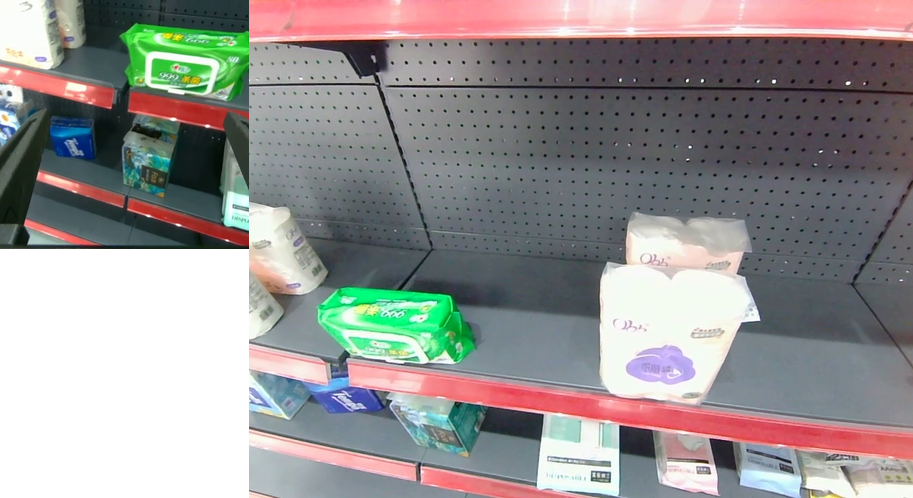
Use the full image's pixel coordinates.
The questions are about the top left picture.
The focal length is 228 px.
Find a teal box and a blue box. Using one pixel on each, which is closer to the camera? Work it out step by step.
Teal box: pixel (149, 156), depth ≈ 58.9 cm
Blue box: pixel (72, 136), depth ≈ 73.9 cm
Compare the depths: 58.9 < 73.9
Closer to the camera: teal box
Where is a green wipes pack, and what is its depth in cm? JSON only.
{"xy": [191, 61], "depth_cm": 35.5}
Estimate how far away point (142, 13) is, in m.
0.622
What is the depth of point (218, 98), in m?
0.399
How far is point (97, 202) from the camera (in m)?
1.089
